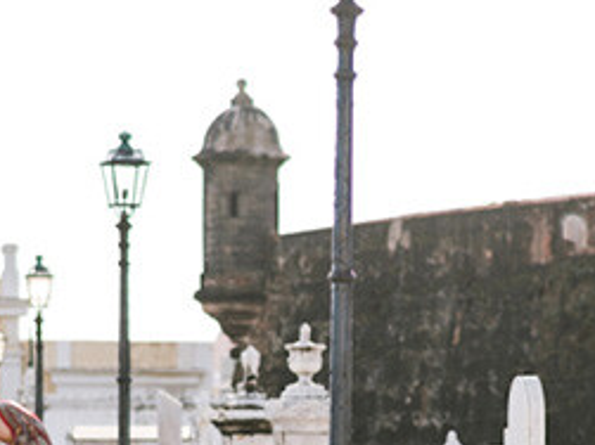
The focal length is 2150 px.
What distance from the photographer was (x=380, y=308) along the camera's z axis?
1780 inches

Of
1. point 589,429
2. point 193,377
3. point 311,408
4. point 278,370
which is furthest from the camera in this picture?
point 193,377

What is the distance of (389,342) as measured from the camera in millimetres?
44822

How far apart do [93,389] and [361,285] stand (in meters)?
18.5

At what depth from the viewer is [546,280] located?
132 ft

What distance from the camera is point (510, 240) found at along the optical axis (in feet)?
137

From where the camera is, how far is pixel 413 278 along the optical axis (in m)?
44.3

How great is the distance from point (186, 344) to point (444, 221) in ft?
66.2

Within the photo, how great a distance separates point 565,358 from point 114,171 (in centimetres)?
2066

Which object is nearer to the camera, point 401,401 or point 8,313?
point 401,401

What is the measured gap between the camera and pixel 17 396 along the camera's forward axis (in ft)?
179

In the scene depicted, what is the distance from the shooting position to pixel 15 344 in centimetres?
5492

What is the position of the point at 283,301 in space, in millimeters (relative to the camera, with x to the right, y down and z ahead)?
(-306, 1709, 46376)

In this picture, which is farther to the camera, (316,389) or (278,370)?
(278,370)

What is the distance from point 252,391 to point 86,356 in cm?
3997

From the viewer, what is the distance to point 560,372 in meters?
39.4

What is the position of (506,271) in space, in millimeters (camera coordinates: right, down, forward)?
(4044, 941, 41671)

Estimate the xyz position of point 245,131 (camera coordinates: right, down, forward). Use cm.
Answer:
(-103, -181, 4289)

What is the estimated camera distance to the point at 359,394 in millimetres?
45095

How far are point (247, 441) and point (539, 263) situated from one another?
1793 cm

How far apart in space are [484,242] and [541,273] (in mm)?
2143

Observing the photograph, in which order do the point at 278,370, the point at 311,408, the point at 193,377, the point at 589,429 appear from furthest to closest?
the point at 193,377
the point at 278,370
the point at 589,429
the point at 311,408
